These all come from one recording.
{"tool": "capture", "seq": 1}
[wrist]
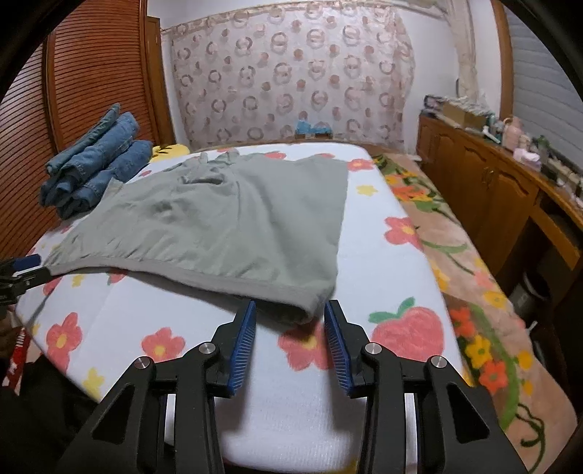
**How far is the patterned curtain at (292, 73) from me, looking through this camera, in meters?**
1.591 meters

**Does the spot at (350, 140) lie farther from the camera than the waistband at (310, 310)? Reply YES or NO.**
YES

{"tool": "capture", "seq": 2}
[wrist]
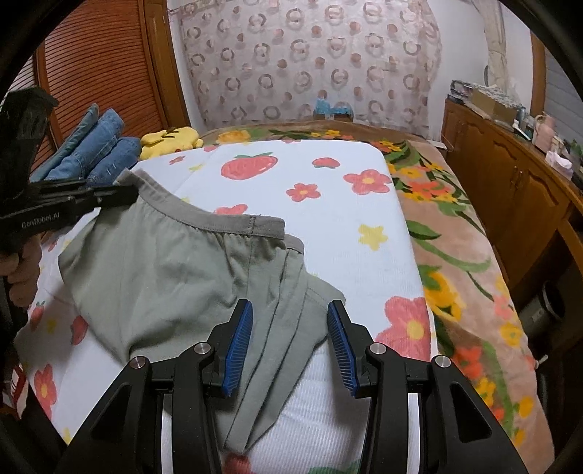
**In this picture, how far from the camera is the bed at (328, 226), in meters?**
0.193 meters

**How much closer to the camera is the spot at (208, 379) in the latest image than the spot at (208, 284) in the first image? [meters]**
0.109 meters

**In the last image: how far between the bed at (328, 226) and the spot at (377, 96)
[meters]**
1.940 meters

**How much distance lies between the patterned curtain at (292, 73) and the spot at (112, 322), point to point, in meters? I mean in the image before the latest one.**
2.185 meters

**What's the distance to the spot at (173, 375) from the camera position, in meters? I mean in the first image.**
0.066 meters

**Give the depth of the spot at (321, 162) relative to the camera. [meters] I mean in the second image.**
0.274 meters

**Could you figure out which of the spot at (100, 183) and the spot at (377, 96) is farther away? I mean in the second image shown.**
the spot at (377, 96)

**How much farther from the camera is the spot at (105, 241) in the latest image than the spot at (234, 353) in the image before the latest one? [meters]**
0.059 meters

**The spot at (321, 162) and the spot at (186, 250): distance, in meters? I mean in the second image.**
0.201 meters

